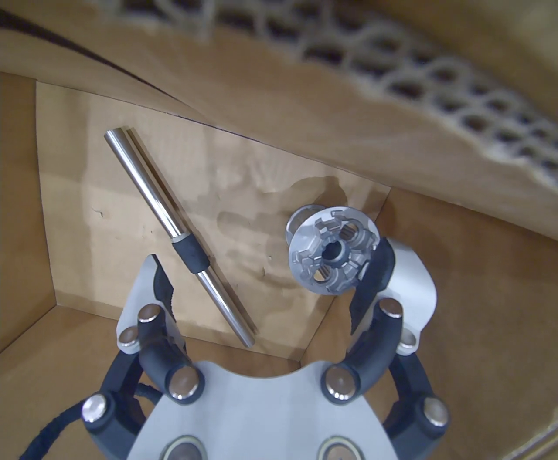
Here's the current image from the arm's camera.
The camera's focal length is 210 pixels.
I want the one farther from the camera, the grey slotted hub at x=326, y=256 or the box at x=100, y=204.
[A] the box
[B] the grey slotted hub
A
For the surface at x=229, y=170 and the surface at x=397, y=302, which is farther from the camera?
[A] the surface at x=229, y=170
[B] the surface at x=397, y=302
A
Q: distance between the box at x=100, y=204 and the steel rod at x=150, y=190?
[A] 5.8 centimeters
[B] 3.7 centimeters
[C] 8.9 centimeters
A
Which one is more distant from the lens: the steel rod at x=150, y=190 or the surface at x=447, y=439?
[A] the steel rod at x=150, y=190
[B] the surface at x=447, y=439
A
So how far away from us is the surface at x=78, y=143 in this picture?
[A] 32.3 centimeters
[B] 67.4 centimeters
[C] 140.7 centimeters
[D] 15.5 centimeters
D
Tell me the distance from the viewpoint to the surface at x=214, y=150.
[A] 10.7 centimeters
[B] 15.8 centimeters
B
Going by depth from the camera, is the surface at x=286, y=180 the nearer one relative to the surface at x=328, y=228?
[A] Yes
[B] No
B
